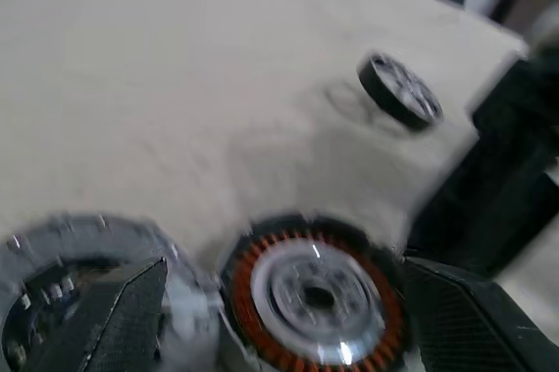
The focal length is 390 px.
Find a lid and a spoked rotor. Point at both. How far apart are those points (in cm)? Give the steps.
Lid: pixel (34, 303), depth ≈ 9.3 cm
Spoked rotor: pixel (399, 89), depth ≈ 23.3 cm
Offset across the image ≈ 17.8 cm
Depth offset = 23.3 - 9.3 = 14.0 cm
Total distance = √(offset across the image² + depth offset²) = √(17.8² + 14.0²) = 22.6 cm
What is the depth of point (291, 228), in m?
0.144
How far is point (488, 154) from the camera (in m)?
0.129
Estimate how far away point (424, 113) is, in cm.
23.5
